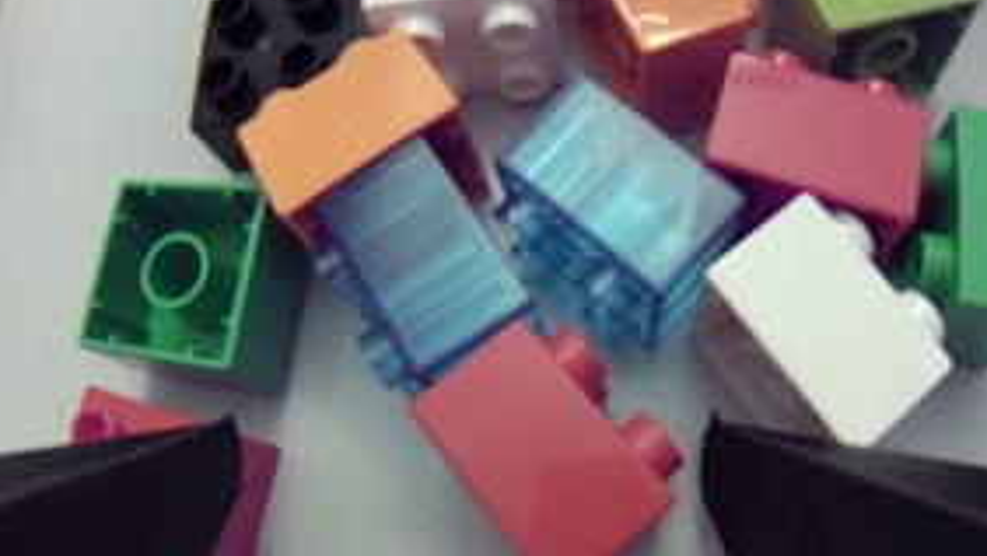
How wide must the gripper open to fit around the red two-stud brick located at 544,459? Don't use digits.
Nineteen millimetres.
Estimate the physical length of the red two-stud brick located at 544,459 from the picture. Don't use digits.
Thirty-one millimetres.
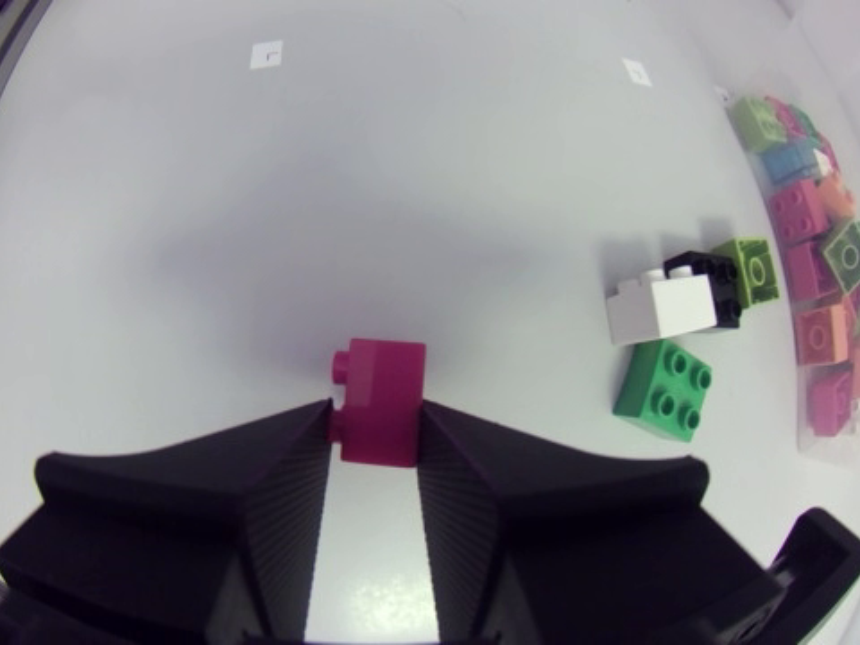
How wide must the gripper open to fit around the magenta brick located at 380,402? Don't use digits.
Twenty-one millimetres.
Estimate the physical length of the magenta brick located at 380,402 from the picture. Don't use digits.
Thirty-two millimetres.
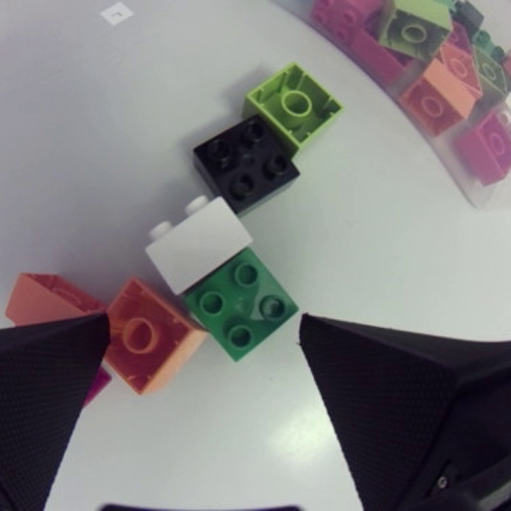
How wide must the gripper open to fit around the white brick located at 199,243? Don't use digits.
Nineteen millimetres.
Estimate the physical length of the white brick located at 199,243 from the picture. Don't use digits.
Thirty-one millimetres.
